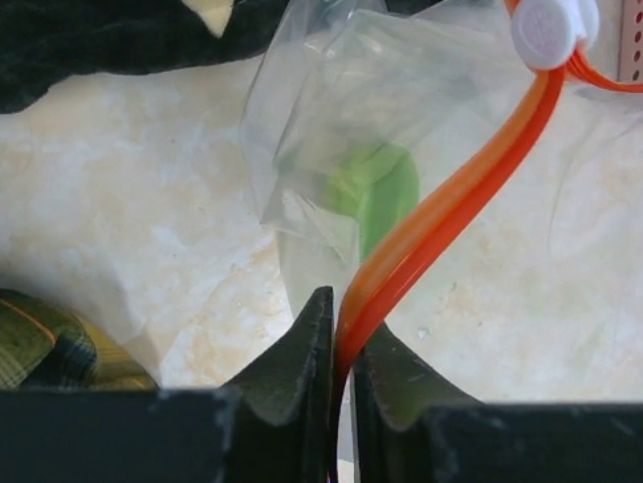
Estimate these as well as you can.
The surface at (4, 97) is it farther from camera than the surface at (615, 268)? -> no
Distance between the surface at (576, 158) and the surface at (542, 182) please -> 3.5 centimetres
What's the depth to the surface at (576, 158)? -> 40.9 centimetres
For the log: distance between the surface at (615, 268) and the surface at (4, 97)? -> 45.4 centimetres
